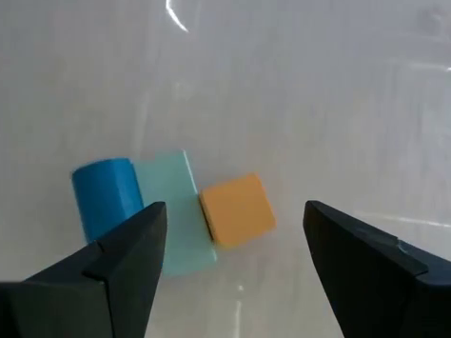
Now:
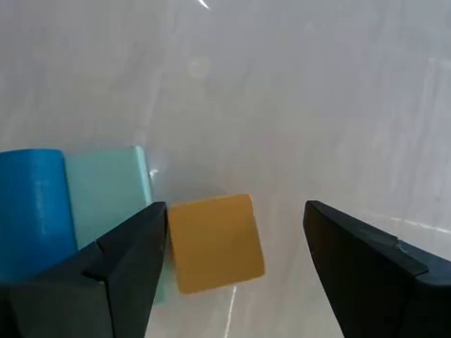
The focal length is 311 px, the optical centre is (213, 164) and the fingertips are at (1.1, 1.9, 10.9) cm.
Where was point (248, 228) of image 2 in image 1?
[260, 196]
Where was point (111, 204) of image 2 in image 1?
[168, 194]
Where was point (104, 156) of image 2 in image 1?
[160, 160]
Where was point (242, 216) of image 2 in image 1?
[254, 188]
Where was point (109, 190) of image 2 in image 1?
[166, 185]
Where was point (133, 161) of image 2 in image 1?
[182, 161]
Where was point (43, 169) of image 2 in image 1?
[119, 174]
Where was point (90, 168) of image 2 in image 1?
[151, 170]
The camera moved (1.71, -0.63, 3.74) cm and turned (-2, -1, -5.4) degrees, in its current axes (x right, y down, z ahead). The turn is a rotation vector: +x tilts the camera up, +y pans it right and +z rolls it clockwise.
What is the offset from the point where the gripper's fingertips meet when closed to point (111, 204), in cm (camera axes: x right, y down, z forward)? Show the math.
Same point in image 1: (168, 194)
Lens distortion: small
With the camera's turn undone = (168, 194) rotated by (2, 1, 5.4) degrees = (172, 179)
Shift in x = 172 − 111 = 61 px
Pixels from centre = 172 − 213 = -41 px
Depth = (focal length × move right − pixels from centre × move ahead) / shift = (311 × 1.71 − (-41) × 3.74) / 61 = (531.81 − (-153.34)) / 61 = 685.15 / 61 = 11.2 cm
Right of the camera = (x − centre x) × depth / focal length = (111 − 213) × 11.2 / 311 = -3.7 cm
Down from the camera = (y − centre y) × depth / focal length = (204 − 164) × 11.2 / 311 = 1.4 cm
From the fingertips = (right, down, depth) − fingertips = (-3.7, 1.4, 11.2) − (1.1, 1.9, 10.9) = (-4.8, -0.5, 0.3) cm
Is that point where the fingertips would close? maybe
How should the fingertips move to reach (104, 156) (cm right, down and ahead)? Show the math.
Same point in image 1: (160, 160)
Lens distortion: small
With the camera's turn undone = (160, 160) rotated by (2, 1, 5.4) degrees = (167, 144)
Shift in x = 167 − 104 = 63 px
Pixels from centre = 167 − 213 = -46 px
Depth = (focal length × move right − pixels from centre × move ahead) / shift = (311 × 1.71 − (-46) × 3.74) / 63 = (531.81 − (-172.04)) / 63 = 703.85 / 63 = 11.2 cm
Right of the camera = (x − centre x) × depth / focal length = (104 − 213) × 11.2 / 311 = -3.9 cm
Down from the camera = (y − centre y) × depth / focal length = (156 − 164) × 11.2 / 311 = -0.3 cm
From the fingertips = (right, down, depth) − fingertips = (-3.9, -0.3, 11.2) − (1.1, 1.9, 10.9) = (-5.0, -2.2, 0.3) cm
Is that point where the fingertips would close? no
